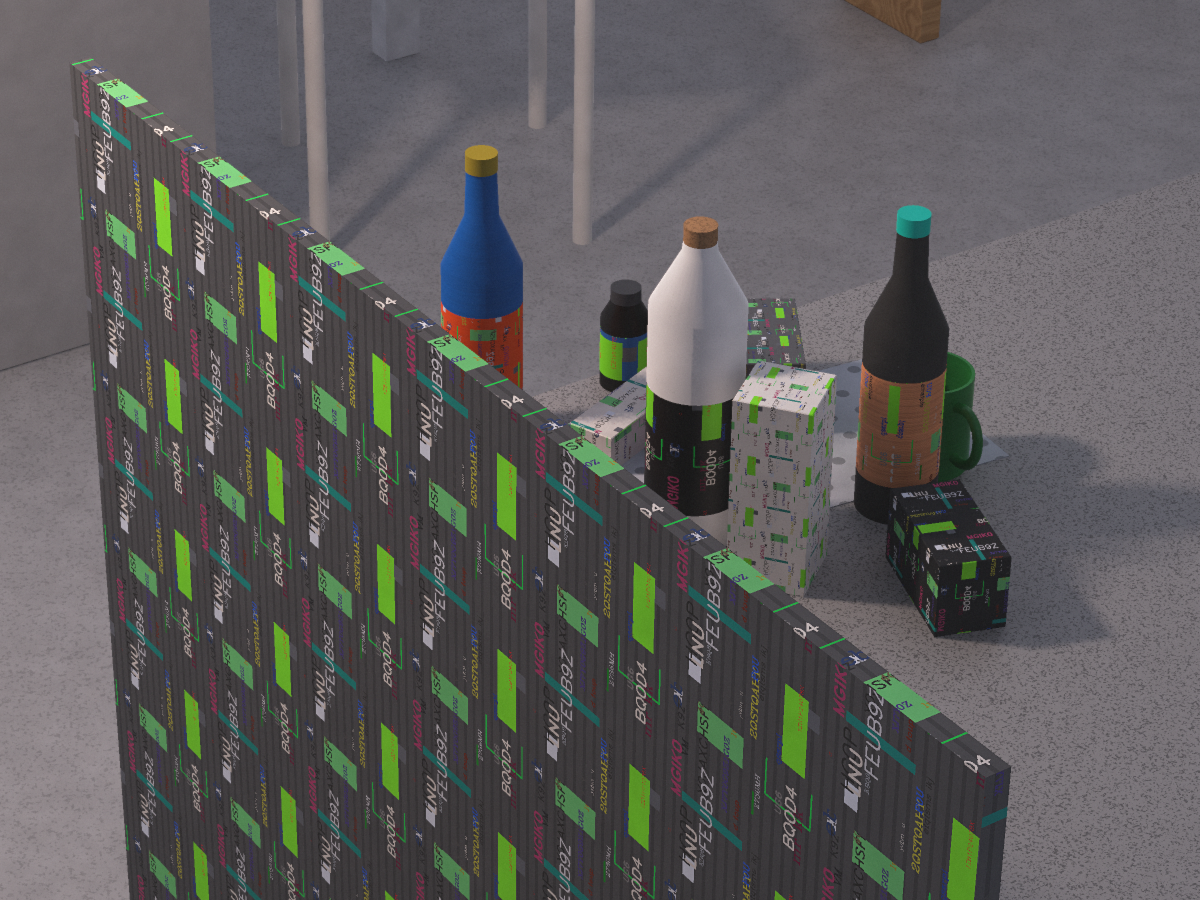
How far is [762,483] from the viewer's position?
307.5 centimetres

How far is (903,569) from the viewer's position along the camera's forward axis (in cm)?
313.0

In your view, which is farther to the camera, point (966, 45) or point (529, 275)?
point (966, 45)

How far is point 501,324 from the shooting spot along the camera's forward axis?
324.3 centimetres

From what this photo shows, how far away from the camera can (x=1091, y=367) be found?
3473 mm

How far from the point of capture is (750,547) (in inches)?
122.58

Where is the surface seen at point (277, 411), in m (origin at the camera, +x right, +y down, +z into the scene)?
(-0.256, -0.031, 2.809)

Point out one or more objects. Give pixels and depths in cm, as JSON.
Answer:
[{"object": "box", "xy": [948, 558], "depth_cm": 304.3}]

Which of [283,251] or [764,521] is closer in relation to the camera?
[283,251]

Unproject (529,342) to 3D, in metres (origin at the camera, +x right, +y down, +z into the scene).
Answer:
(-0.097, -0.148, 4.861)

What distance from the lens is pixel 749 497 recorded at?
308.7cm

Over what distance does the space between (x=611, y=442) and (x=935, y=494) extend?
0.32 meters

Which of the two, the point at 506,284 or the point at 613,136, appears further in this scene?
the point at 613,136

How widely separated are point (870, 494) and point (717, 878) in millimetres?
839

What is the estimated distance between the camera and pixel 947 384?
331.3cm

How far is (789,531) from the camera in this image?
309.1cm

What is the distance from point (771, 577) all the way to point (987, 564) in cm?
19.9

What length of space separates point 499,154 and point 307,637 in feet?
8.31
